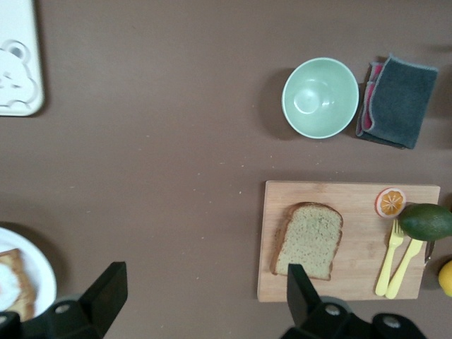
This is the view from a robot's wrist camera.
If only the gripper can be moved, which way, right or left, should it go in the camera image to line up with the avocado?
right
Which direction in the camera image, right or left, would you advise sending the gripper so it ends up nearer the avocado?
right
